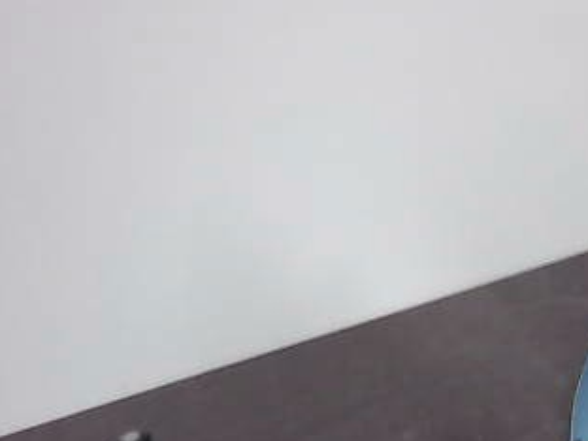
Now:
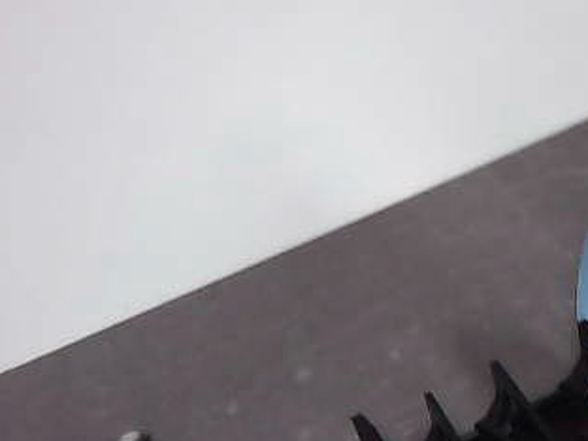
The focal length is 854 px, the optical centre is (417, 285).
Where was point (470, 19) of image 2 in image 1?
[486, 151]
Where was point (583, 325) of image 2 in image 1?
out of view
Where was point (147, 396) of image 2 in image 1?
out of view
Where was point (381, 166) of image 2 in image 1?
[388, 276]
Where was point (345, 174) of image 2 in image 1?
[353, 280]
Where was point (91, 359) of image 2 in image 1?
[84, 434]
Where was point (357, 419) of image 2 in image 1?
out of view
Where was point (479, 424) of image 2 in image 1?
out of view
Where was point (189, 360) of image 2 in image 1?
out of view
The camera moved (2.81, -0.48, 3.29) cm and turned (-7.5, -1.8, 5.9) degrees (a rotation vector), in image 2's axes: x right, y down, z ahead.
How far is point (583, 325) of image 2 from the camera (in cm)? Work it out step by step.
Same point in image 1: out of view, so can't triangulate
Depth by eye ≈ 57.9 cm
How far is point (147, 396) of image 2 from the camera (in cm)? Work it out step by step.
Same point in image 1: out of view, so can't triangulate
Depth by eye ≈ 76.3 cm
